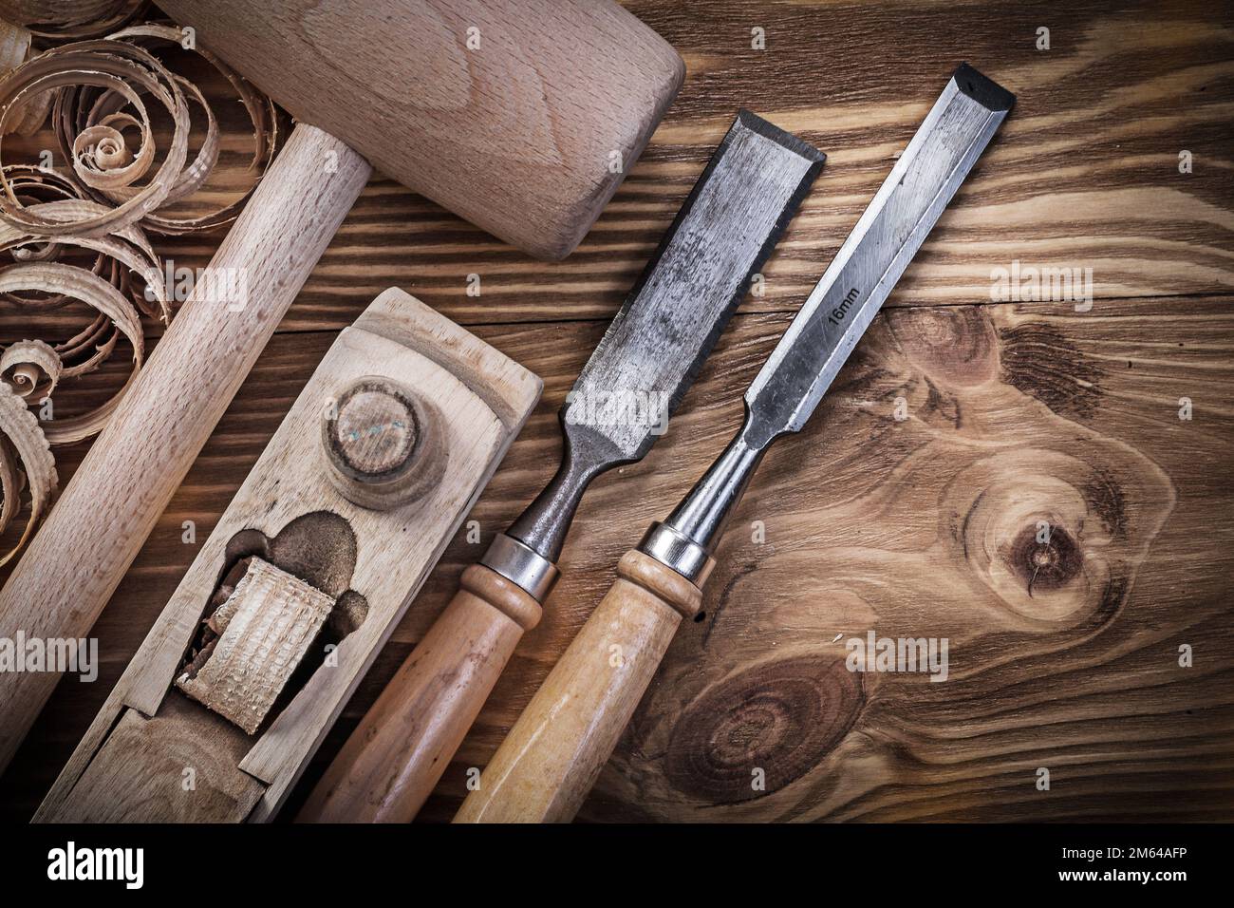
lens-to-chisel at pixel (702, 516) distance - 0.284 m
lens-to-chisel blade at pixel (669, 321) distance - 0.295 m
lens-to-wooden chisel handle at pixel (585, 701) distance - 0.273 m
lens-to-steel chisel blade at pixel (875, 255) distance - 0.295 m
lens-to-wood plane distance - 0.270 m
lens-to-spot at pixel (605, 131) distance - 0.270 m
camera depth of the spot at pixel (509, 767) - 0.272 m
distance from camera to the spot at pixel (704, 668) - 0.304 m
